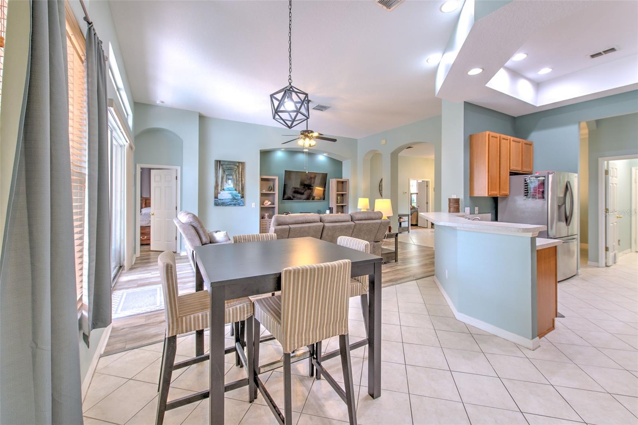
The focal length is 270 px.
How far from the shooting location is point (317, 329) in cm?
139

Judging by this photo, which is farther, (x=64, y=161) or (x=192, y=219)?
(x=192, y=219)

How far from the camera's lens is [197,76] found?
4.13m

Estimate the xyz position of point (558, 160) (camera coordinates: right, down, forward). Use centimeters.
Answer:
(402, -88, 453)

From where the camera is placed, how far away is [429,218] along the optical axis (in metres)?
3.50

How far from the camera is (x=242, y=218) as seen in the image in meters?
6.59

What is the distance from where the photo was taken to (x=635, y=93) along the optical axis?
3.80 meters

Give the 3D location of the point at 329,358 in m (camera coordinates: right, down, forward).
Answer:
(0.07, 0.97, 1.79)

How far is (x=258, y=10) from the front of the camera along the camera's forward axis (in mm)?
2686

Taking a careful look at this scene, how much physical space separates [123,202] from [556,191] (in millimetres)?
6570

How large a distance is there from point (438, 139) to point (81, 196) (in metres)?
6.18

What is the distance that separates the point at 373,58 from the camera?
11.7 ft

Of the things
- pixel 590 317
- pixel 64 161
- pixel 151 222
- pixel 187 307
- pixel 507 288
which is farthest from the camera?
pixel 151 222

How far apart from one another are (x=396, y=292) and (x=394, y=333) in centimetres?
110

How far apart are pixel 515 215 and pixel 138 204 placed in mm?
7138

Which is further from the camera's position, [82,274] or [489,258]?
[489,258]

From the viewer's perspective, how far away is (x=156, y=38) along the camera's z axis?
126 inches

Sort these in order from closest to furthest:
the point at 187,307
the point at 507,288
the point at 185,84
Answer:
the point at 187,307 < the point at 507,288 < the point at 185,84

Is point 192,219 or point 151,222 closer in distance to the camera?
point 192,219

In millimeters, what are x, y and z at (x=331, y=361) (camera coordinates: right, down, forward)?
(99, 1173, 2115)

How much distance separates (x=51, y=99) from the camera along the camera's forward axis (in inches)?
41.1

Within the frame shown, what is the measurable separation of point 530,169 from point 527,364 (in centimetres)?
392

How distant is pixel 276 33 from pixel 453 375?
3668mm
